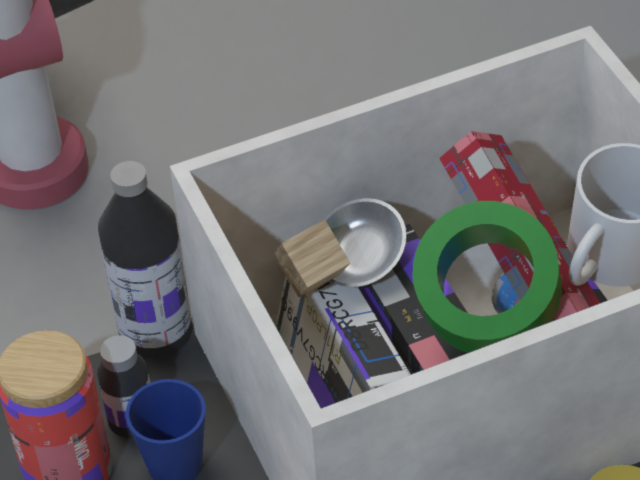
d(the bowl near column 367, row 239, the bottle near column 144, row 265)	0.6 ft.
pixel column 359, row 349–the cube near column 311, row 258 distance	0.3 ft.
measured depth of the cube near column 311, row 258	4.9 ft.
